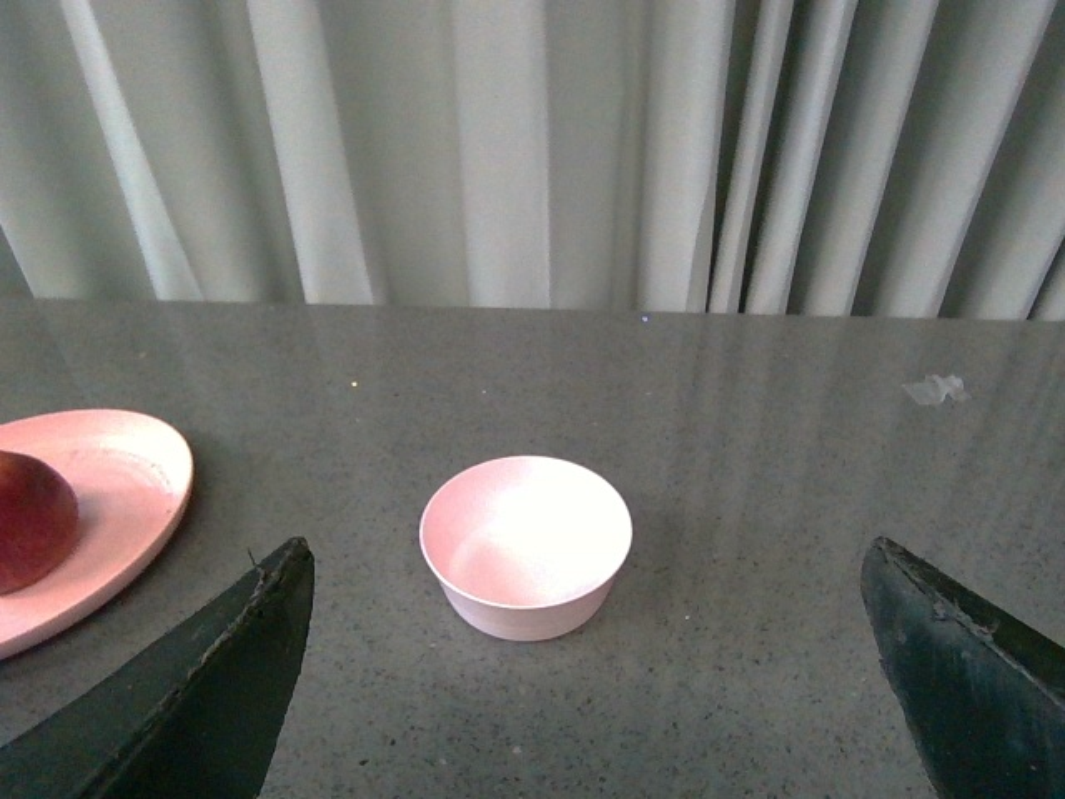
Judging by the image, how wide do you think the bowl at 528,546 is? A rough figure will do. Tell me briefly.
Just about 5 inches.
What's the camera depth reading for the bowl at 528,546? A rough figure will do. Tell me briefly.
Around 17 inches.
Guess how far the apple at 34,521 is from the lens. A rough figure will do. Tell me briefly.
Looks like 15 inches.
